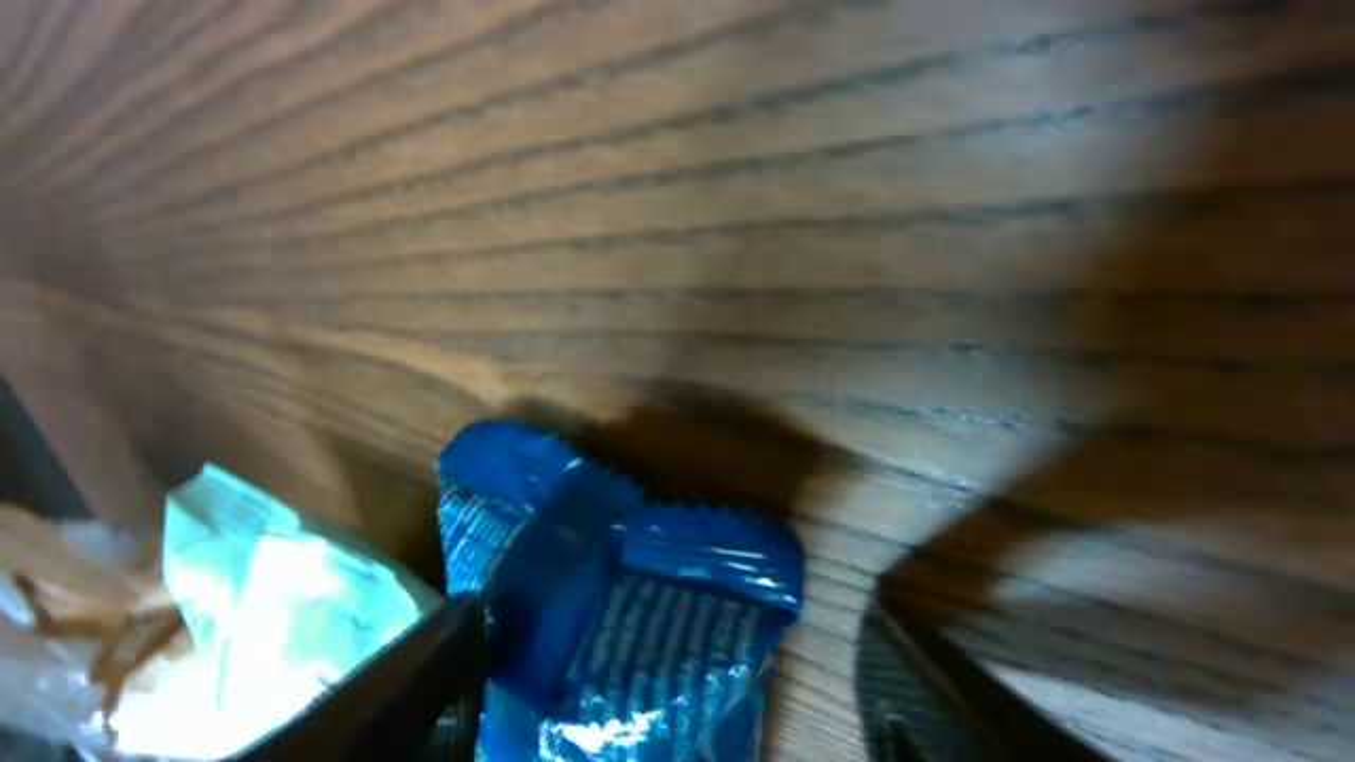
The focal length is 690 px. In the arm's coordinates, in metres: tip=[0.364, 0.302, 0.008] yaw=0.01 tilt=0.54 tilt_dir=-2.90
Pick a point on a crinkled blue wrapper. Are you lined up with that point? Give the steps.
Crinkled blue wrapper: at (642, 593)
Spot straight below the gripper: (669, 629)
Error right in the picture ≈ -0.003 m
Error up in the picture ≈ 0.008 m
Picture right, in the arm's axes = (cos(yaw), sin(yaw)) = (cos(0.01), sin(0.01)) = (1.000, 0.010)
Picture up, in the arm's axes = (-sin(yaw), cos(yaw)) = (-0.010, 1.000)
Move = error right · picture right + error up · picture up = -0.003 · (1.000, 0.010) + 0.008 · (-0.010, 1.000) = (-0.003, 0.008) m
New position = tip + move = (0.364, 0.302) + (-0.003, 0.008) = (0.361, 0.310) m
Distance to move = √((-0.003)² + 0.008²) = 0.009 m
Lined up (within 0.02 m)? 0.009 < 0.02, so yes
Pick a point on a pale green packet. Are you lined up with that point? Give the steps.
Pale green packet: at (293, 600)
Spot straight below the gripper: (669, 629)
Error right in the picture ≈ -0.074 m
Error up in the picture ≈ -0.024 m (measured parallel to the ground, though from here the point appears above the landing spot)
Picture right, in the arm's axes = (cos(yaw), sin(yaw)) = (cos(0.01), sin(0.01)) = (1.000, 0.010)
Picture up, in the arm's axes = (-sin(yaw), cos(yaw)) = (-0.010, 1.000)
Move = error right · picture right + error up · picture up = -0.074 · (1.000, 0.010) + (-0.024) · (-0.010, 1.000) = (-0.074, -0.025) m
New position = tip + move = (0.364, 0.302) + (-0.074, -0.025) = (0.290, 0.277) m
Distance to move = √((-0.074)² + (-0.025)²) = 0.078 m
Lined up (within 0.02 m)? 0.078 ≥ 0.02, so no
